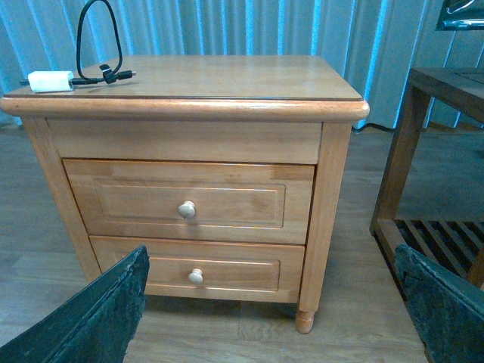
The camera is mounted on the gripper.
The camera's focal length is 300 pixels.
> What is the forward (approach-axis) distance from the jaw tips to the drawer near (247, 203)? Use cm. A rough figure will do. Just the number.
31
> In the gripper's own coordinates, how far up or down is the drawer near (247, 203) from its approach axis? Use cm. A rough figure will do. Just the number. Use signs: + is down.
18
